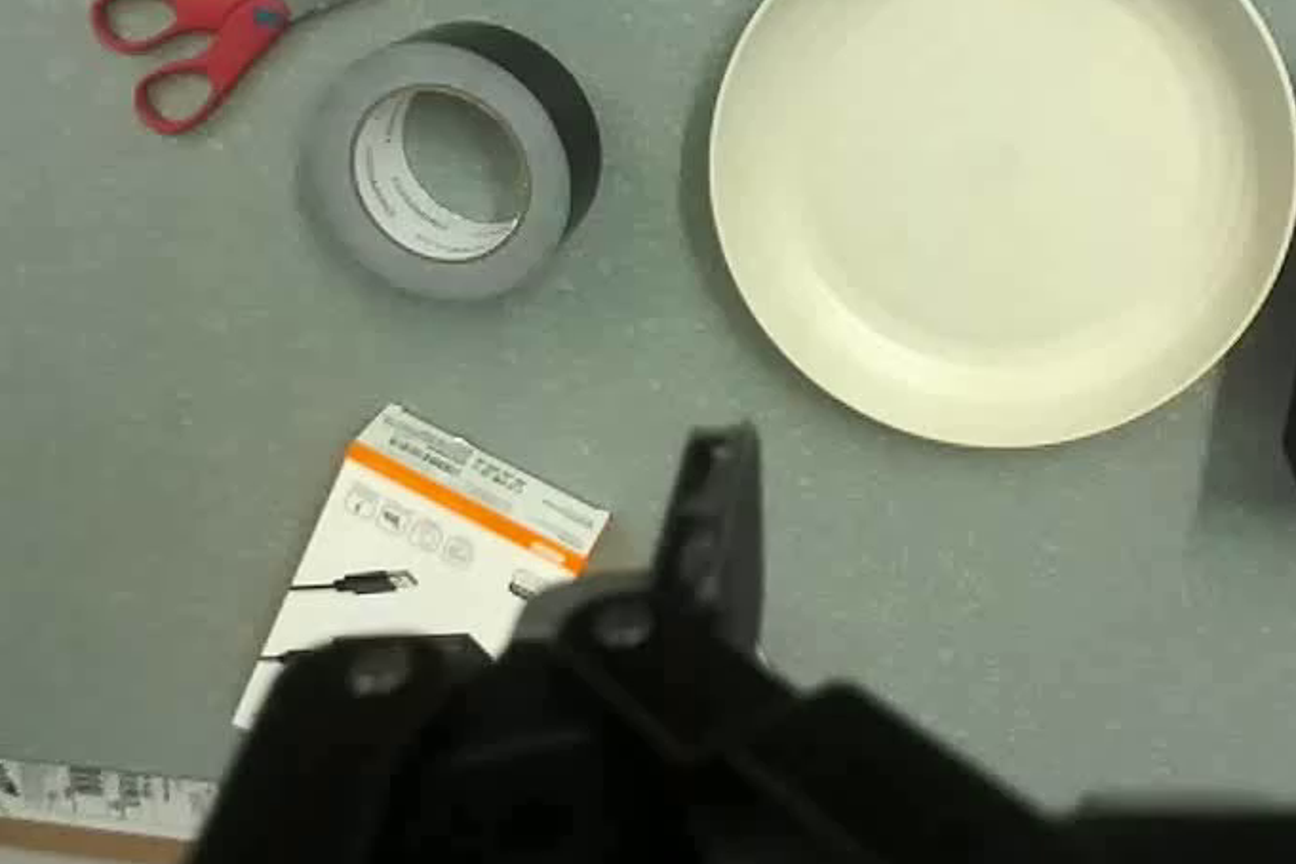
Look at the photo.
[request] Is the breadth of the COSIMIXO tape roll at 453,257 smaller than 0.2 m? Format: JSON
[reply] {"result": true}
